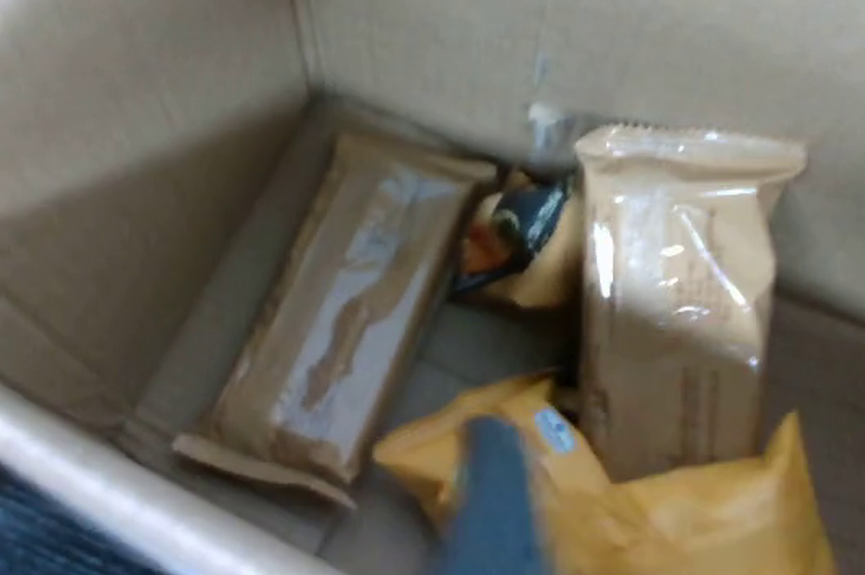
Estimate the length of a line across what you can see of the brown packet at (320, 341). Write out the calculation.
Actual size ≈ 13.3 cm
Edge pixels: (260, 479), (407, 145)
Size in pixels = √((407 − 260)² + (479 − 145)²) = 365 px
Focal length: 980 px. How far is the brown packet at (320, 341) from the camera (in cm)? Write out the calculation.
Depth = focal length × actual size ÷ size in pixels = 980 × 13.3 ÷ 365 = 35.7 cm
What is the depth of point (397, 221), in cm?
36.3
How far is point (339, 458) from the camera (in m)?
0.333
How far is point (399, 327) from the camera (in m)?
0.349
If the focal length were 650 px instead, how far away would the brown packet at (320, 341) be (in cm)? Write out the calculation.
Depth = focal length × actual size ÷ size in pixels = 650 × 13.3 ÷ 365 = 23.7 cm
